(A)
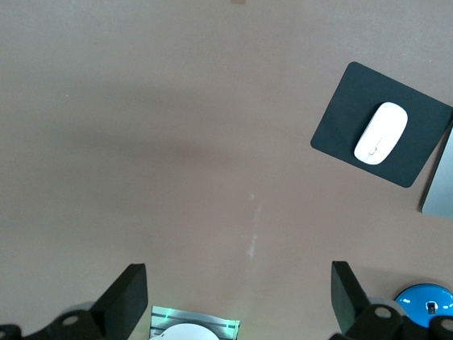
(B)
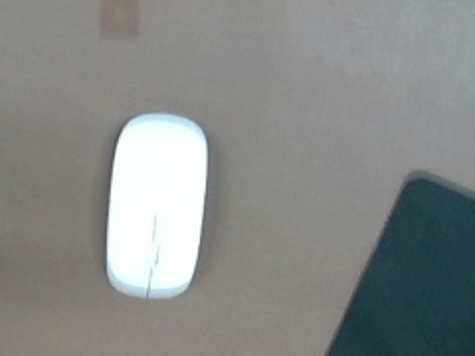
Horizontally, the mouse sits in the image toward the left.
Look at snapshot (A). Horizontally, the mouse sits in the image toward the right.
